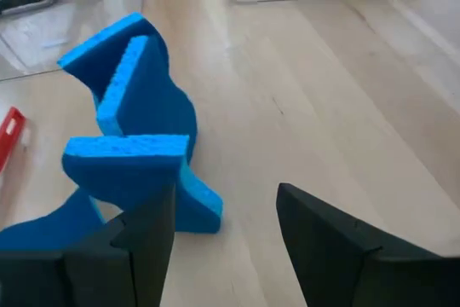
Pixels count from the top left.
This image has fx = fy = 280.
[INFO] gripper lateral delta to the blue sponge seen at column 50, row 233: Left: 13.6 cm.
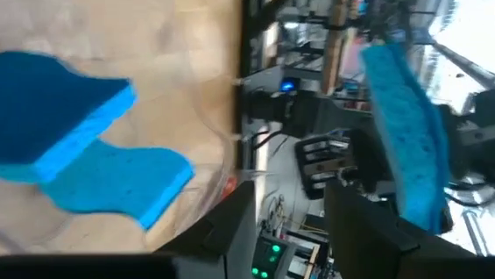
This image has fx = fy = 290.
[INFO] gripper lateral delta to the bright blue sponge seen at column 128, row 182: Left: 11.0 cm.
